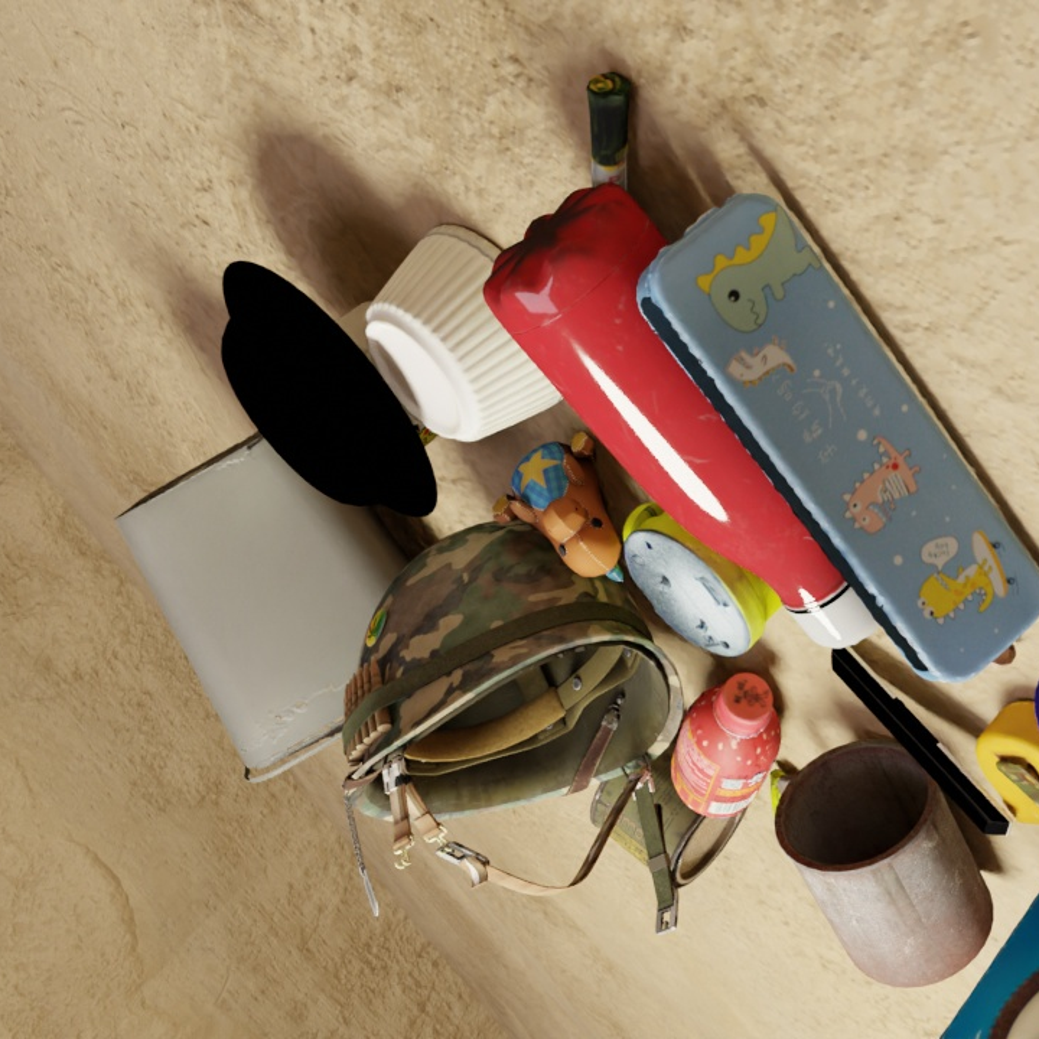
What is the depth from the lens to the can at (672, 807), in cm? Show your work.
Opposite edges: (616, 777), (707, 869)
True size parallel to the image plane ≈ 8.9 cm
Size in pixels = √((707 - 616)² + (869 - 777)²) = 129 px
Focal length ≈ 1320 px
Distance from the camera = focal length · true size / size in pixels = 1320 · 8.9 / 129 = 91.1 cm
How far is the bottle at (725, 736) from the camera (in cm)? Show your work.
Opposite edges: (751, 672), (703, 816)
True size parallel to the image plane ≈ 9.2 cm
Size in pixels = √((751 - 703)² + (816 - 672)²) = 152 px
Distance from the camera = focal length · true size / size in pixels = 1320 · 9.2 / 152 = 79.9 cm
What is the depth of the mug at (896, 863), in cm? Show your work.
Opposite edges: (821, 754), (955, 974)
True size parallel to the image plane ≈ 14.3 cm
Size in pixels = √((955 - 821)² + (974 - 754)²) = 258 px
Distance from the camera = focal length · true size / size in pixels = 1320 · 14.3 / 258 = 73.2 cm
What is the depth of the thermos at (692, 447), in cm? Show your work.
Opposite edges: (534, 219), (868, 638)
True size parallel to the image plane ≈ 23.2 cm
Size in pixels = √((868 - 534)² + (638 - 219)²) = 536 px
Distance from the camera = focal length · true size / size in pixels = 1320 · 23.2 / 536 = 57.1 cm
